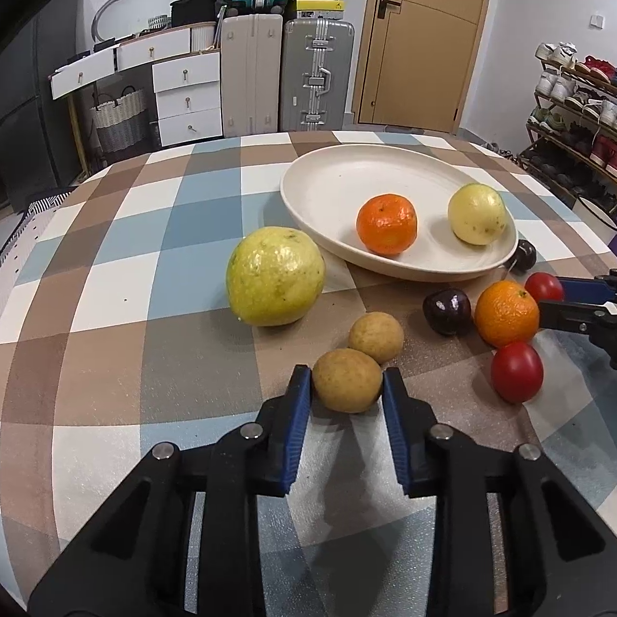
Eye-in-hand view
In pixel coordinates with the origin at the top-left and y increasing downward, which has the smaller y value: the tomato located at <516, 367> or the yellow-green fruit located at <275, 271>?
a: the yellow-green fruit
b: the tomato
a
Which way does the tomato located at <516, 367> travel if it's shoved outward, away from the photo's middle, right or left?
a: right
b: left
a
